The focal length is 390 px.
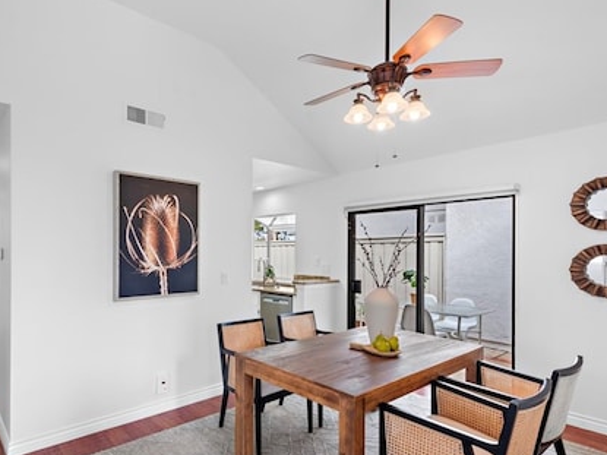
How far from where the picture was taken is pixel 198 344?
3.36 metres

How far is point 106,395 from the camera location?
2704 mm

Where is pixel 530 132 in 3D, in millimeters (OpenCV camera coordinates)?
(1850, -780, 3672)

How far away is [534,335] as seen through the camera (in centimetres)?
365

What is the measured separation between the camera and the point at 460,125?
12.4 ft

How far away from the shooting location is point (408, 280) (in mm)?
4541

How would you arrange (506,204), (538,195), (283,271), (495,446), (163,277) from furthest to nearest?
(283,271)
(506,204)
(538,195)
(163,277)
(495,446)

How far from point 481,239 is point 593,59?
265 cm

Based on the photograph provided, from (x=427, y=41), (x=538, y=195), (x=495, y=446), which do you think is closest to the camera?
(x=495, y=446)

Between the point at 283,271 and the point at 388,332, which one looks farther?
the point at 283,271

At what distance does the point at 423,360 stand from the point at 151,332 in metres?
2.04

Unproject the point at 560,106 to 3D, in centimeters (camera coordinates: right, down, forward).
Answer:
(190, -90, 336)

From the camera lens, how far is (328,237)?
520 cm

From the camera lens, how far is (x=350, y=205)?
491 cm

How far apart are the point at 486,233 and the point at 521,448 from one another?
3.92m

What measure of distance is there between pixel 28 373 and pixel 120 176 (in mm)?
1527

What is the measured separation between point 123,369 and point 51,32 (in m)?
2.49

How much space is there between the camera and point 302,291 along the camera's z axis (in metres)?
4.83

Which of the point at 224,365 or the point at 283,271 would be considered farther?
the point at 283,271

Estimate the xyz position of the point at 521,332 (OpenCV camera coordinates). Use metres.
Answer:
(1.86, 0.94, 3.71)

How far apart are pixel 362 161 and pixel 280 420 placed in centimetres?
292

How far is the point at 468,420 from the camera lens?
7.17 feet

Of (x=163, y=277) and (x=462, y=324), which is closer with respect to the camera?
(x=163, y=277)
